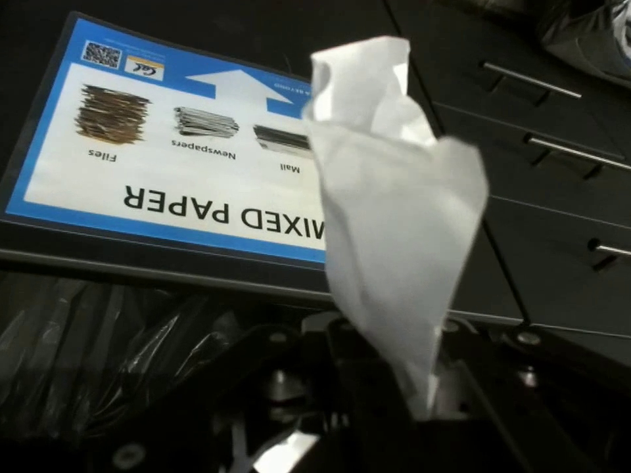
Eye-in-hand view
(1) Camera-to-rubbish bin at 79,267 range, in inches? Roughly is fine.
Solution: Close to 10 in.
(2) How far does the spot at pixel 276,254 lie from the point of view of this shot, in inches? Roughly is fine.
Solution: I'd say 12 in.
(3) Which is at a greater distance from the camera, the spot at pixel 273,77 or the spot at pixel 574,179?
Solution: It would be the spot at pixel 574,179.
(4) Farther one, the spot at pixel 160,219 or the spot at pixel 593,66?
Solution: The spot at pixel 593,66 is further.
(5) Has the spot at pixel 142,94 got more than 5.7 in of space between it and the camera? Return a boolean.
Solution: True
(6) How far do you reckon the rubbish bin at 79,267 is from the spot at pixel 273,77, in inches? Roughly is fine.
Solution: Straight line: 11 in.
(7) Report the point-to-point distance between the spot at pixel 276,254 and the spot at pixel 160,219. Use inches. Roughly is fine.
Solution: My estimate is 3 in.
